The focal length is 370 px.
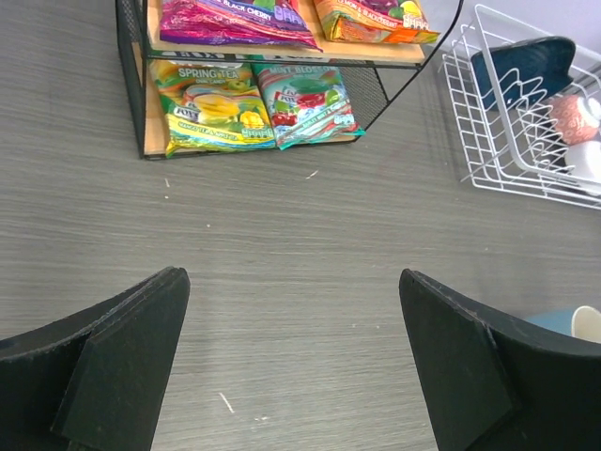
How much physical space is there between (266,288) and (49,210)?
0.23 meters

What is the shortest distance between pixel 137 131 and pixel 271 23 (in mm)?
196

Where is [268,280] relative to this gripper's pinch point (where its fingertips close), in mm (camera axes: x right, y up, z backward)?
(-35, -42, -273)

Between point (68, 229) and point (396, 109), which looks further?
point (396, 109)

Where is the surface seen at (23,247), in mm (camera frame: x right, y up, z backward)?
(-260, -19, -339)

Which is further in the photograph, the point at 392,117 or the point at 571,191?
the point at 571,191

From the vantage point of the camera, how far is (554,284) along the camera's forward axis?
61.6cm

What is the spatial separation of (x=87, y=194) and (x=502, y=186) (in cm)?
63.0

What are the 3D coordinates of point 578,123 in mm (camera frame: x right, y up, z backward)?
(542, 203, -712)

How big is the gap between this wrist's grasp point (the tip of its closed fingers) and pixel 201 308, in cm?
26.4

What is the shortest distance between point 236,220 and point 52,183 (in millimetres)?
189

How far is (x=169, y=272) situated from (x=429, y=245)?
1.535 ft

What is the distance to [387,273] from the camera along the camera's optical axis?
0.49 metres

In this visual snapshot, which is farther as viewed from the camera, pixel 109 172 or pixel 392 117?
pixel 392 117

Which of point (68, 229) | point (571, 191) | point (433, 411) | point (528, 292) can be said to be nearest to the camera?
point (433, 411)

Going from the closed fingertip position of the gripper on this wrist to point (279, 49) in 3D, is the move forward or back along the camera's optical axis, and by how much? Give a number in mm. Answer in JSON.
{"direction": "forward", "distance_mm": 172}

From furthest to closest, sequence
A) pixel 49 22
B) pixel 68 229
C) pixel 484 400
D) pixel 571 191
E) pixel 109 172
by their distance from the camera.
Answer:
pixel 571 191, pixel 49 22, pixel 109 172, pixel 68 229, pixel 484 400

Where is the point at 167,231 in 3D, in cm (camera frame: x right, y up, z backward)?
(-14.4, -0.4, -39.6)

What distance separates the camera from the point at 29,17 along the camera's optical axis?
41.3 cm

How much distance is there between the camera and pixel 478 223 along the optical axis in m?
0.59

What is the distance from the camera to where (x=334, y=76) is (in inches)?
19.54

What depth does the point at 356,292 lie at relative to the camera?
46.3 cm

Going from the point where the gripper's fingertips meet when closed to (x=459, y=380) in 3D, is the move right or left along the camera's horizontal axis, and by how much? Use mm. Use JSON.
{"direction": "right", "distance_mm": 44}

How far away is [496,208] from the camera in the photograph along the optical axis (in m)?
0.62

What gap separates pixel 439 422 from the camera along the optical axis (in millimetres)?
109

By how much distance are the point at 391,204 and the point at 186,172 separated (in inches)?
11.19

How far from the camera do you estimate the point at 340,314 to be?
444 millimetres
